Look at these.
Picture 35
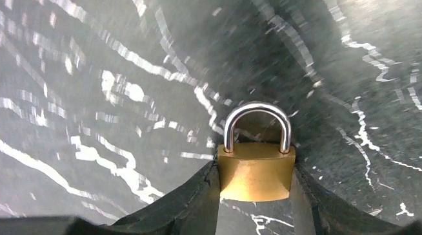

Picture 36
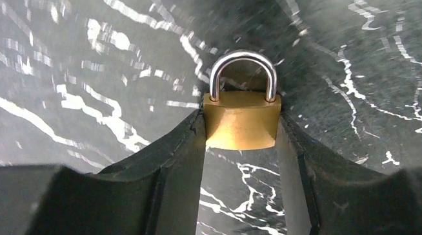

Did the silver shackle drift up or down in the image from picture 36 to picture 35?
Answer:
down
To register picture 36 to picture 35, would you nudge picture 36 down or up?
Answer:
down
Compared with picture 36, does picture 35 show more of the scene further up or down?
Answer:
up
